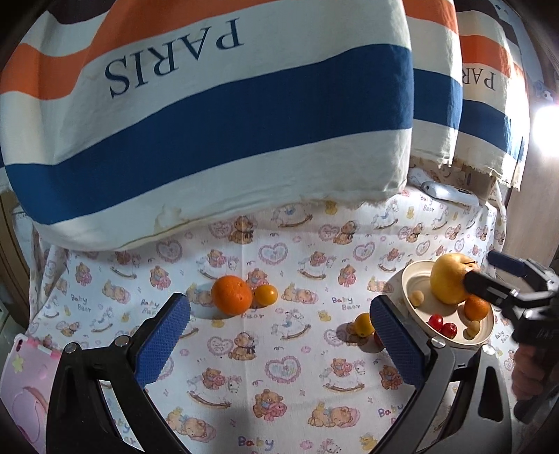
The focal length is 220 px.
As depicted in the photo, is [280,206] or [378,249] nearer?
[280,206]

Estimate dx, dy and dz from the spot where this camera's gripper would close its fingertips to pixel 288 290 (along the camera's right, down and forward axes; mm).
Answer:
(14, 43, 158)

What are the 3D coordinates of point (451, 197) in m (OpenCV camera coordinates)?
(0.291, -0.061, 0.271)

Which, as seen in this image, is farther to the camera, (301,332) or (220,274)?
(220,274)

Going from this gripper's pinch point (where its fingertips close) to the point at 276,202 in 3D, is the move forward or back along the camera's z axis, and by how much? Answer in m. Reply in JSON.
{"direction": "forward", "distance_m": 0.042}

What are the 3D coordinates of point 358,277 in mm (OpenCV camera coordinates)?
(123, 69, 309)

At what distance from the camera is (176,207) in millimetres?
163

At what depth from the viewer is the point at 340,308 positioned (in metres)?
0.269

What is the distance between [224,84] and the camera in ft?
0.439

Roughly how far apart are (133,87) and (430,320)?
422 millimetres

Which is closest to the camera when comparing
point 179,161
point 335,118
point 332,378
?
point 335,118

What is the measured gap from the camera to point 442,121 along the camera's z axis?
164 millimetres

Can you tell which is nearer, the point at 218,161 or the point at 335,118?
the point at 335,118

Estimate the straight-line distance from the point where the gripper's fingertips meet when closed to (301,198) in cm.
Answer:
7.5

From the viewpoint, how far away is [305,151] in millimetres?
152

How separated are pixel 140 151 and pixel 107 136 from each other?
42 mm

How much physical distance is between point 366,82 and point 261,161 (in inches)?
3.90

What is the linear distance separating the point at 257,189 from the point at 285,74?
96mm

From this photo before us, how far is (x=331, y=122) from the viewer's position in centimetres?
13.4

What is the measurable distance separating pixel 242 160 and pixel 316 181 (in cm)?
5.9

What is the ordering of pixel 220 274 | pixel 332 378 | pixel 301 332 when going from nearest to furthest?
pixel 332 378, pixel 301 332, pixel 220 274

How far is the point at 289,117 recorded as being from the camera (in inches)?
5.68

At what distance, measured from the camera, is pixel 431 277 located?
27.7 cm

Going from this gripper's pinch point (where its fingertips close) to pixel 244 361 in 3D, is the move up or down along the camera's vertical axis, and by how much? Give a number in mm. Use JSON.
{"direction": "down", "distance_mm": 99}

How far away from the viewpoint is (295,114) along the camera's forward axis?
0.143 metres

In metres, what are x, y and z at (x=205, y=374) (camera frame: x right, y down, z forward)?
(-0.073, 0.142, 0.173)

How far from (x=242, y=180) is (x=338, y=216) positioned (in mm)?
139
